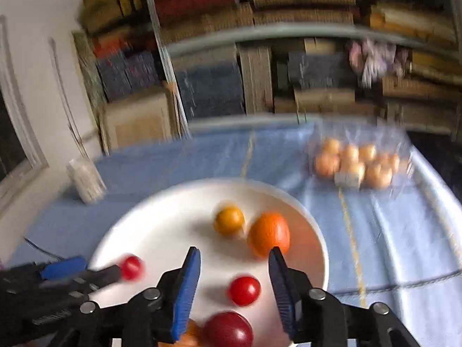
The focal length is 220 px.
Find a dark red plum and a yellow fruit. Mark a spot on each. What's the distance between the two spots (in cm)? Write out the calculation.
Dark red plum: at (228, 335), depth ≈ 13.5 cm
Yellow fruit: at (229, 219), depth ≈ 24.2 cm
Gap in the image plane ≈ 7.5 cm
Depth gap = 24.2 - 13.5 = 10.7 cm
Total distance = sqrt(gap in the image plane^2 + depth gap^2) = sqrt(7.5^2 + 10.7^2) = 13.1 cm
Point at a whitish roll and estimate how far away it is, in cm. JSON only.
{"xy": [87, 179], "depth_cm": 37.2}
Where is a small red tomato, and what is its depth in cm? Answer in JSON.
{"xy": [244, 290], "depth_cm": 17.3}
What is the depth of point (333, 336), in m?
0.05
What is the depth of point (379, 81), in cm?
78.9
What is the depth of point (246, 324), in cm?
14.3
